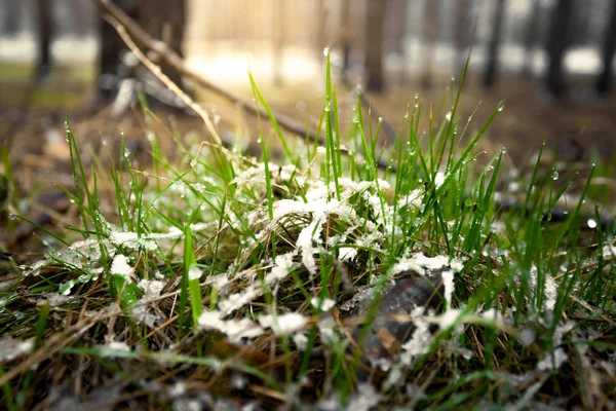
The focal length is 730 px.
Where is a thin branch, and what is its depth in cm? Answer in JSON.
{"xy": [165, 78], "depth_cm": 38.5}
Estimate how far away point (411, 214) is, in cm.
30.9
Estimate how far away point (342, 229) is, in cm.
31.0
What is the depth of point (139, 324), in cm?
28.2
